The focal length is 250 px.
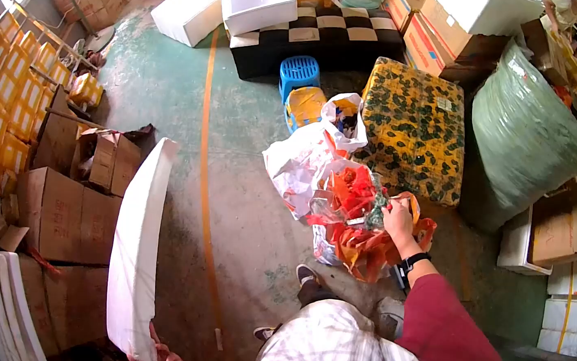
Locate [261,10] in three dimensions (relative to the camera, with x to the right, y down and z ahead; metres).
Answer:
(-0.192, -1.006, 1.250)

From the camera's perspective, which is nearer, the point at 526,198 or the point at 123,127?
the point at 526,198

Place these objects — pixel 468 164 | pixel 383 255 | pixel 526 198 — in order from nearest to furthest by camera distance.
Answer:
1. pixel 383 255
2. pixel 526 198
3. pixel 468 164

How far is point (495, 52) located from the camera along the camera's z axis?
3.303ft

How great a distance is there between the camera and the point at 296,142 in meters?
1.22

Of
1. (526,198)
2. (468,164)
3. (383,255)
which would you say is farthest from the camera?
(468,164)

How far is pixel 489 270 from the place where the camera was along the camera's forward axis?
1.29 m

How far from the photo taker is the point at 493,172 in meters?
1.01

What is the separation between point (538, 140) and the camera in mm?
677

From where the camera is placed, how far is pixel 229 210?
1.51 metres

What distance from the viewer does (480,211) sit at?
1.41m

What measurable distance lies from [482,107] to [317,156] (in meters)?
0.98

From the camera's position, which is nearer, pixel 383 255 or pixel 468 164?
pixel 383 255

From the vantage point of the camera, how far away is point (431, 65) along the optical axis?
4.064 feet

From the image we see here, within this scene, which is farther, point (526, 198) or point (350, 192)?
point (526, 198)

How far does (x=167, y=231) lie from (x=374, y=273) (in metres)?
1.31

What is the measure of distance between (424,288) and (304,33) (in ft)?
5.04

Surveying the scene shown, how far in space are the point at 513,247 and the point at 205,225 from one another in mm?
2098

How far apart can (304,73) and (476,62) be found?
113.5 cm

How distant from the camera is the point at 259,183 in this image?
1.54 m

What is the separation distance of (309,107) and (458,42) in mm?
982

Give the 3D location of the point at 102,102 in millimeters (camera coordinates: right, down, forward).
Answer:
(-1650, -629, 1661)

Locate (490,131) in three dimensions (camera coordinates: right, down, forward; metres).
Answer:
(1.014, -0.239, 0.951)
